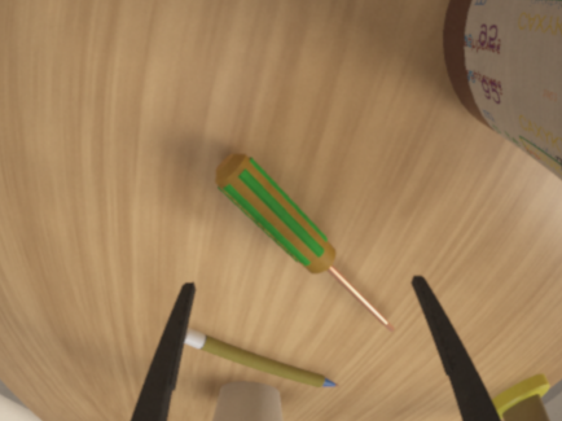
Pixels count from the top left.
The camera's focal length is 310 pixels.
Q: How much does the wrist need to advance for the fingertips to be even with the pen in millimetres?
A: About 21 millimetres along the axis.
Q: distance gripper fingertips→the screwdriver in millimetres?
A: About 24 millimetres from the screwdriver.
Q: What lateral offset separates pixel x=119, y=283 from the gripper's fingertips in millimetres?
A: 94 millimetres to the left.
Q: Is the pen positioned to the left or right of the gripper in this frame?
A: Left, no doubt.
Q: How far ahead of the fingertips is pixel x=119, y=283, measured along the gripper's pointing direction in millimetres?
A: 31 millimetres or so.
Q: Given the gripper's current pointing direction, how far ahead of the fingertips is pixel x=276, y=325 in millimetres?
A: Around 29 millimetres to go.
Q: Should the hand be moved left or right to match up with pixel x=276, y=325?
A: left
